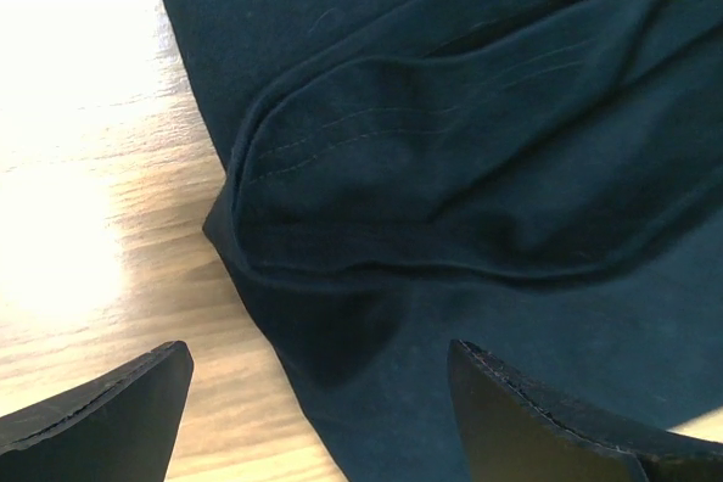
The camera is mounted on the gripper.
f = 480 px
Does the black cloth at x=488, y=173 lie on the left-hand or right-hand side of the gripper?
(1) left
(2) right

2

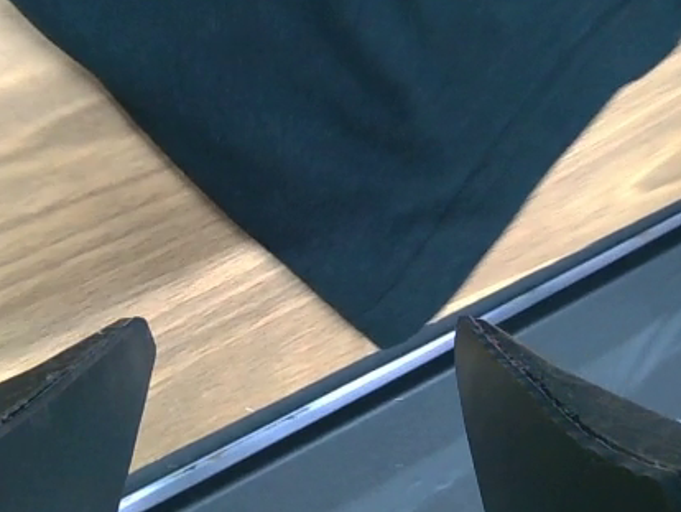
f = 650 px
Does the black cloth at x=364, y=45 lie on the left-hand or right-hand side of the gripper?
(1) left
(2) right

2

